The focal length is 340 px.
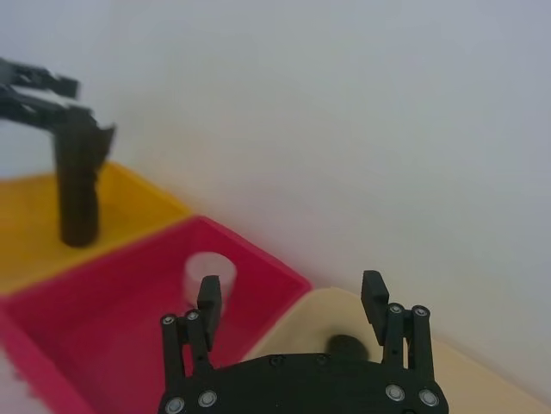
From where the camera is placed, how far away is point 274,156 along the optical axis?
40.4 centimetres

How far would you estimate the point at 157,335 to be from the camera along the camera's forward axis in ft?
1.063

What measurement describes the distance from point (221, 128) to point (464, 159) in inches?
11.05

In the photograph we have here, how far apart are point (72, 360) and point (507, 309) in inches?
15.36

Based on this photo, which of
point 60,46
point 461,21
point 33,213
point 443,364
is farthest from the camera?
point 60,46

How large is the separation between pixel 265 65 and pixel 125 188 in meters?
0.256

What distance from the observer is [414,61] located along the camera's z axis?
29.3 cm

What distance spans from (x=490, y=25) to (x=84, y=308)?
1.377 ft

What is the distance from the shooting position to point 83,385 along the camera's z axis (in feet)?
0.895

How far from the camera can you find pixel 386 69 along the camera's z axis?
308 millimetres

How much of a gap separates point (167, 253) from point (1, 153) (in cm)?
29.7

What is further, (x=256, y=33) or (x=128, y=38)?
(x=128, y=38)

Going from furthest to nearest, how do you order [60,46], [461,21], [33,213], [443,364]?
1. [60,46]
2. [33,213]
3. [443,364]
4. [461,21]

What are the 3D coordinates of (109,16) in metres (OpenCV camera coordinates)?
(-0.232, -0.264, 0.464)

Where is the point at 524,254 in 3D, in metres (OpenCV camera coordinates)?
(0.214, 0.041, 0.289)

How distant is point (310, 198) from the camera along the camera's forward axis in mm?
393

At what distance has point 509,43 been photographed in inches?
10.00

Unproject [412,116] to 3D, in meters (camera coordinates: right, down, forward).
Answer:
(0.124, -0.082, 0.307)

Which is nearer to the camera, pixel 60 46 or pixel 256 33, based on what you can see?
pixel 256 33

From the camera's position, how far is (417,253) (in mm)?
342

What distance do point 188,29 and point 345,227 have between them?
30.8 cm

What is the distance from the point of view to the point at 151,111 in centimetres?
49.6

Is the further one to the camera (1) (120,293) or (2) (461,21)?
(1) (120,293)
